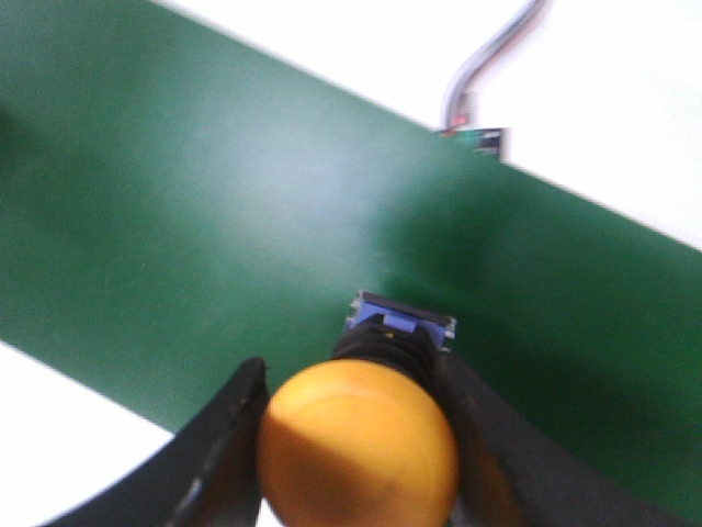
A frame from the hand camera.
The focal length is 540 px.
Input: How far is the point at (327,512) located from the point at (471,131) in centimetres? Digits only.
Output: 20.8
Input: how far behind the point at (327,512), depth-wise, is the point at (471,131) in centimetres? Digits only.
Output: 17.3
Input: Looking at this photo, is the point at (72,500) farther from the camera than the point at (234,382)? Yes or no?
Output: Yes.
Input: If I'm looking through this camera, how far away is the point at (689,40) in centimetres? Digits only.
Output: 24.7
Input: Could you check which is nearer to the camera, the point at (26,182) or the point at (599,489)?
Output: point at (599,489)
